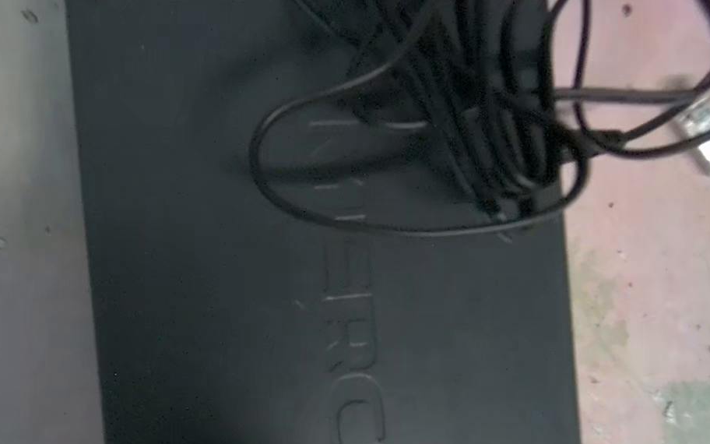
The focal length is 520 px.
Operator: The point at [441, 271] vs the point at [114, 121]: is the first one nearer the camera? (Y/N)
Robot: N
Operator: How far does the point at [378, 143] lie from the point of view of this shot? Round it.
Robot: 5 inches
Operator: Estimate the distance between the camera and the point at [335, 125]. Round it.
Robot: 5 inches
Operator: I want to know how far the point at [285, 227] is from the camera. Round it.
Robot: 4 inches
